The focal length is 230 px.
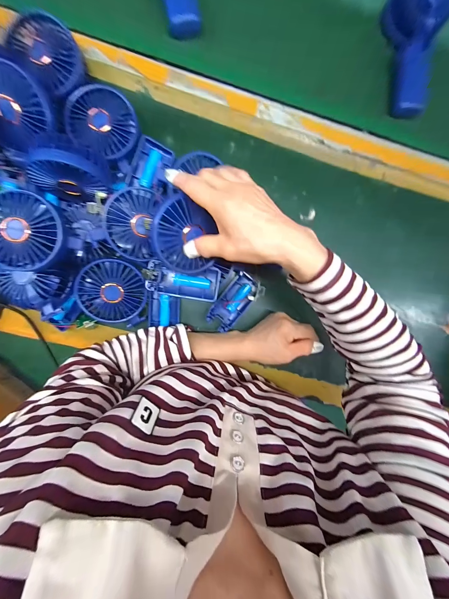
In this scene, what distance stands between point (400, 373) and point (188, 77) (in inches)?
18.48

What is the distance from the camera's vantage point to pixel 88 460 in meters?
0.16

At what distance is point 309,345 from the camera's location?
32.9 cm

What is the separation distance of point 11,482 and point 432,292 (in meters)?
0.56

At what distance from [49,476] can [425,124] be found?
2.644ft

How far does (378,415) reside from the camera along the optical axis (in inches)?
9.37

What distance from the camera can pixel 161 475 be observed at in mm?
162

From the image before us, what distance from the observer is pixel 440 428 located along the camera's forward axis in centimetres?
22.1

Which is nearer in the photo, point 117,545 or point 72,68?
point 117,545

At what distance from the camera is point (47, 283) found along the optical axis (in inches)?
12.02

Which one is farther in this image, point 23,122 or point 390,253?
point 390,253

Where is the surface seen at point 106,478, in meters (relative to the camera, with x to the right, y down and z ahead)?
(-0.077, 0.117, 0.153)

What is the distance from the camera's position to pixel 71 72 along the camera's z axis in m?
0.29

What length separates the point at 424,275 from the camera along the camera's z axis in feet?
1.29

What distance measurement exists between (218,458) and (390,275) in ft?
1.28

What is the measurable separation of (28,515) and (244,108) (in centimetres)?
47.5

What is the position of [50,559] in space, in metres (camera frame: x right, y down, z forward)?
(-0.084, 0.126, 0.114)

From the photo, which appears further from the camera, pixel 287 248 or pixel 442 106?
pixel 442 106

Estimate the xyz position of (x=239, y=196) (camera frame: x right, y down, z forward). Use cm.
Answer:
(1.3, -9.3, 21.3)

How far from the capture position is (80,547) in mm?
120

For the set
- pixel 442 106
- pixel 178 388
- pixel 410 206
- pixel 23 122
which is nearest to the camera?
pixel 178 388

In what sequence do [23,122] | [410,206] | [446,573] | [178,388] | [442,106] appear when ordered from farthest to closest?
1. [442,106]
2. [410,206]
3. [23,122]
4. [178,388]
5. [446,573]

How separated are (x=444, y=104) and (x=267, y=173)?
1.445 feet
